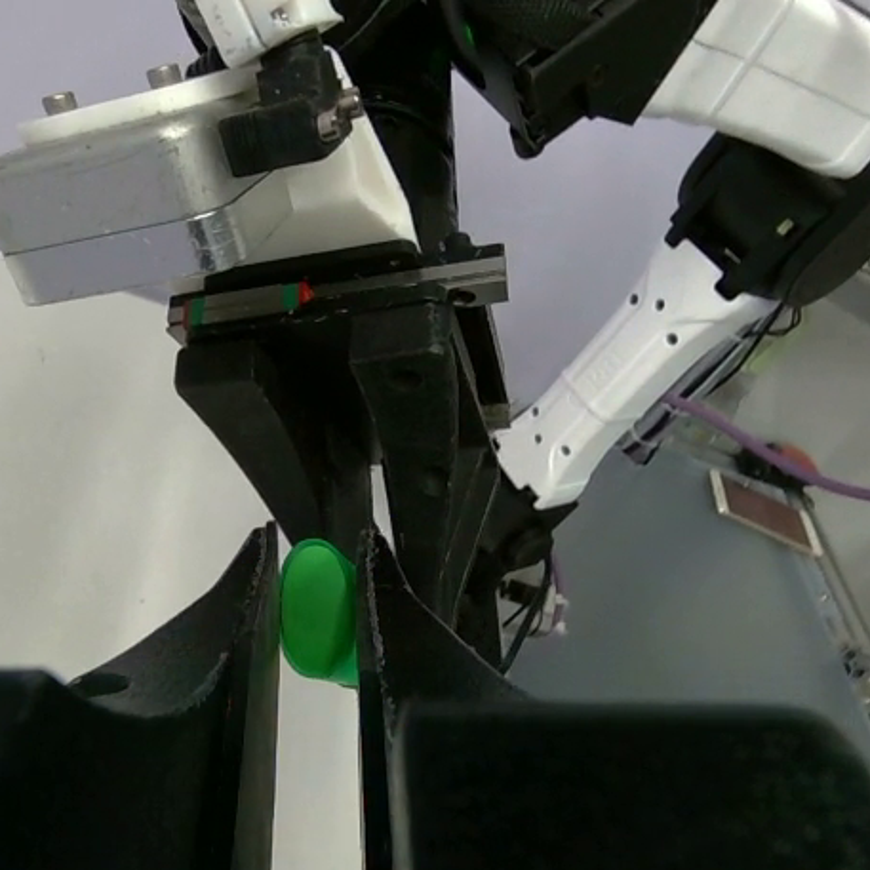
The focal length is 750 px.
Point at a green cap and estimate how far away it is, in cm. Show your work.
Pixel: (318, 579)
Endpoints: (316, 541), (319, 678)
Size in the image = sqrt((319 - 316)^2 + (678 - 541)^2) = 137 px
Real size: about 2.5 cm
Distance = focal length * real size / size in the image = 750 * 2.5 / 137 = 13.7 cm
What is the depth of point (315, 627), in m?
0.139
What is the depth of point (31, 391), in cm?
61.8
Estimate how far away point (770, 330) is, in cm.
76.5
